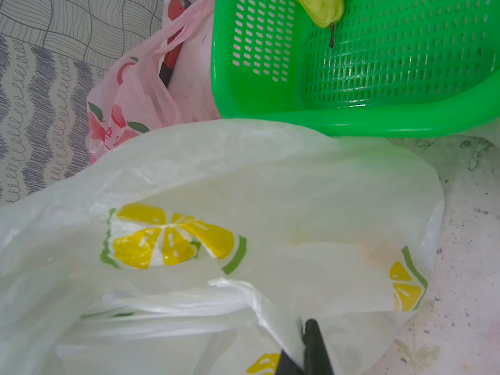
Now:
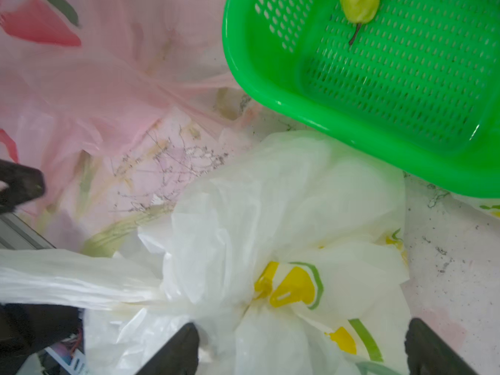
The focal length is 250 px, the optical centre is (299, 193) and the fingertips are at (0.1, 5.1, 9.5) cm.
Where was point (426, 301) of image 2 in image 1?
out of view
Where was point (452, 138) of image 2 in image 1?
[469, 79]
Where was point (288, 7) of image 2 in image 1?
[267, 48]
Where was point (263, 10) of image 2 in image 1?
[243, 61]
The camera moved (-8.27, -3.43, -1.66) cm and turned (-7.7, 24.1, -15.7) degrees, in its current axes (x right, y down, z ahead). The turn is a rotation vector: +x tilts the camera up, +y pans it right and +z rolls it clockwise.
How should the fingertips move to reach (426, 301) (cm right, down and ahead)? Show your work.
In image 1: out of view, so can't triangulate
Depth by eye ≈ 25.0 cm
Right of the camera ≈ 12.7 cm
Down from the camera ≈ 10.2 cm
From the fingertips = (right, down, depth) - fingertips = (12.7, 10.2, 25.0) - (0.1, 5.1, 9.5) = (12.6, 5.1, 15.5) cm
If I closed now, would that point be between the fingertips? no
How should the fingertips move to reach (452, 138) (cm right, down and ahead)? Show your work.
In image 1: (469, 79)
Lens distortion: small
Corrected for the turn = (469, 79) rotated by (7.7, -24.1, 15.7) degrees = (373, 93)
Disparity in x = 373 - 452 = -79 px
Pixels from centre = 373 - 299 = 74 px
Depth = (focal length * move right - pixels from centre * move ahead) / disparity = (250 * (-8.27) - 74 * (-1.66)) / (-79) = (-2067.5 - (-122.84)) / (-79) = -1944.66 / (-79) = 24.6 cm
Right of the camera ≈ 15.1 cm
Down from the camera ≈ -5.0 cm
From the fingertips = (right, down, depth) - fingertips = (15.1, -5.0, 24.6) - (0.1, 5.1, 9.5) = (15.0, -10.1, 15.1) cm
If I closed now, would that point be between the fingertips? no
